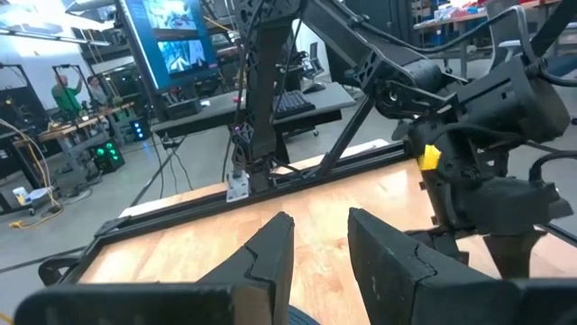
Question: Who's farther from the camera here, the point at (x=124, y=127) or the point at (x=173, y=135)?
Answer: point at (x=124, y=127)

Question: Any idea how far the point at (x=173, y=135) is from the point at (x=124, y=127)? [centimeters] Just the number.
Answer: 480.1

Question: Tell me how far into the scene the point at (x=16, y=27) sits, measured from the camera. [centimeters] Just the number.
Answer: 400.5

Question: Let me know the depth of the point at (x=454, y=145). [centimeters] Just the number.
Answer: 27.4

